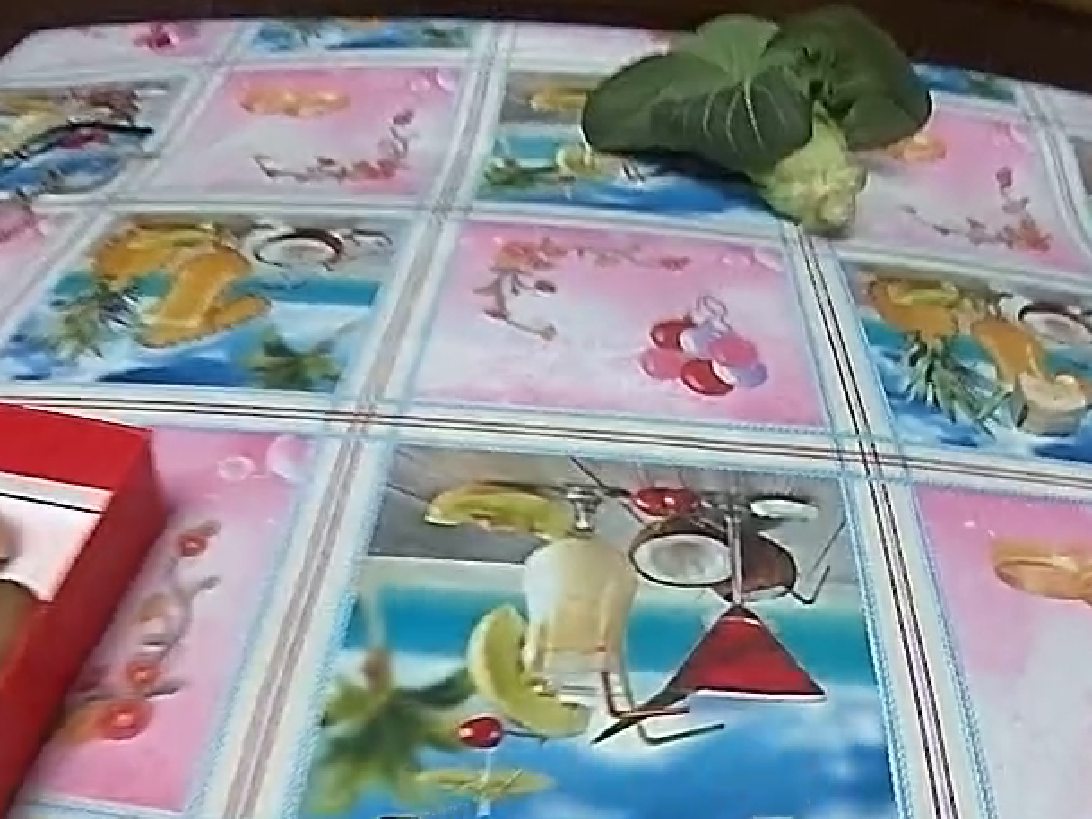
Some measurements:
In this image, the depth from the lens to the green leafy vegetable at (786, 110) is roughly 41.2 centimetres.
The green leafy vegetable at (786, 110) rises 6.7 centimetres from the table.
